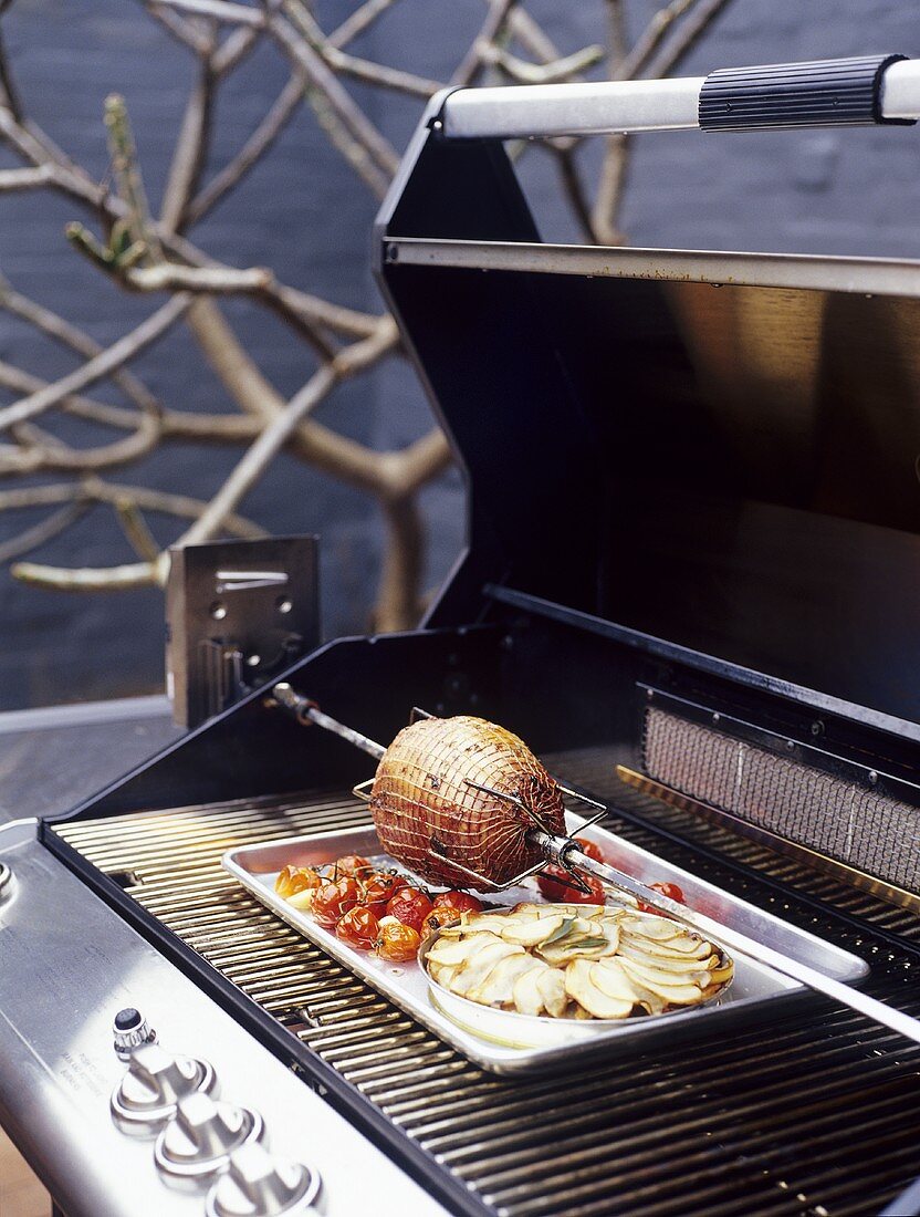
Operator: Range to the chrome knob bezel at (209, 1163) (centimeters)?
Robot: about 117.8 cm
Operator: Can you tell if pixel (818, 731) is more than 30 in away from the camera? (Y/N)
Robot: Y
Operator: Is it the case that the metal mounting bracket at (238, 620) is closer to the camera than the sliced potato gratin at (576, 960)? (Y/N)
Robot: N
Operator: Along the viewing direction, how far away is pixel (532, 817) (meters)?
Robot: about 1.451 m
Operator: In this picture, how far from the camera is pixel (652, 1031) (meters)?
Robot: about 1.274 m
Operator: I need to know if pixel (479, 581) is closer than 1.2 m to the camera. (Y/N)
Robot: N
